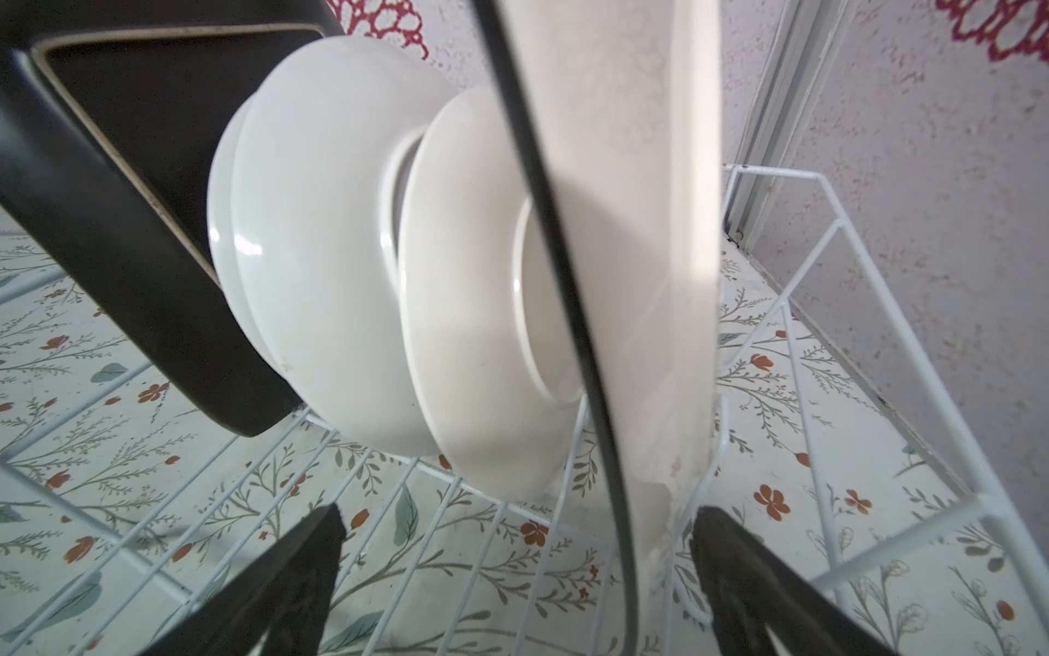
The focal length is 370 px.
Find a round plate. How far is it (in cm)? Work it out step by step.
Location: (340, 112)
Edges: (329, 422), (348, 36)
Span in pixels = √((348 − 329)² + (422 − 36)²) = 386 px
True span ≈ 14.5 cm
Distance from the camera = focal length × true span / span in pixels = 370 × 14.5 / 386 = 13.9 cm
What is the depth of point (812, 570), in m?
0.17
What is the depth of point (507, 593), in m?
0.17
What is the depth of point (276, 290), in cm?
11.8
